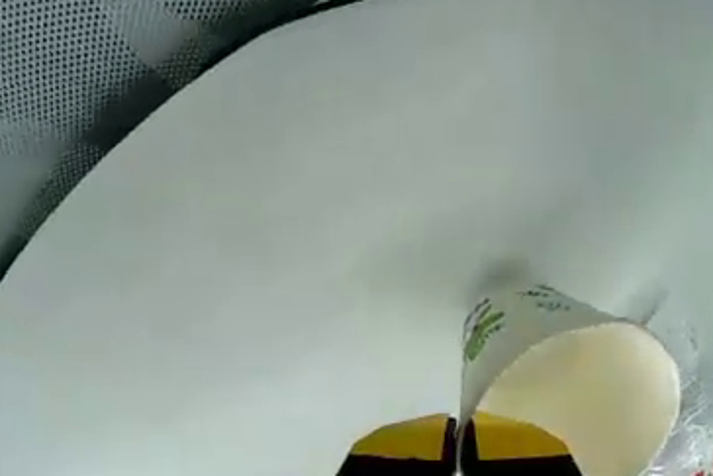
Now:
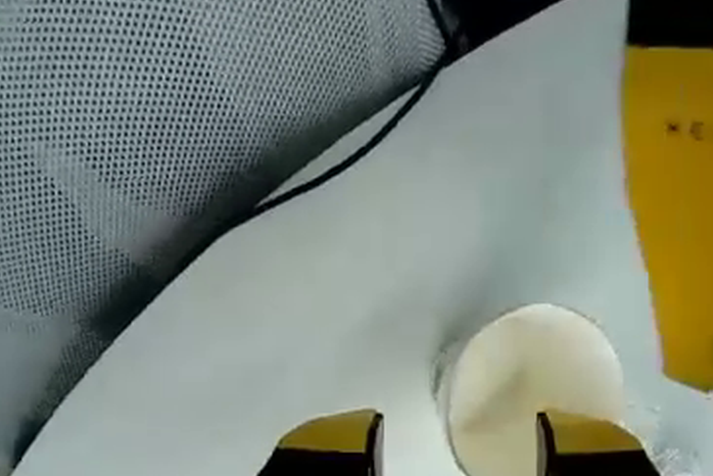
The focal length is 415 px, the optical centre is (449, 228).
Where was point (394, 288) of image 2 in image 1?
[452, 129]
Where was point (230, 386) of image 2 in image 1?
[232, 219]
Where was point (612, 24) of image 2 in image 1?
out of view
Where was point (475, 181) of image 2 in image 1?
[566, 31]
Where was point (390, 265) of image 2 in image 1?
[452, 101]
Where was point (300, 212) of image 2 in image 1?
[355, 24]
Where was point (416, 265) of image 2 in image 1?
[482, 107]
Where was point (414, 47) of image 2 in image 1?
out of view
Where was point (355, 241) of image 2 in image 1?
[415, 67]
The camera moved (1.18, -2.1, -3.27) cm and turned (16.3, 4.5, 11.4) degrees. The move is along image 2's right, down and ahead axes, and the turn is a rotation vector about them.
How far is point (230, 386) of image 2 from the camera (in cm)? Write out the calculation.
Match in image 1: (232, 219)
Lens distortion: too large to triangulate
Depth by eye ≈ 17.3 cm
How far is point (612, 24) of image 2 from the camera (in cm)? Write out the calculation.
Match in image 1: out of view, so can't triangulate
Depth by eye ≈ 29.2 cm
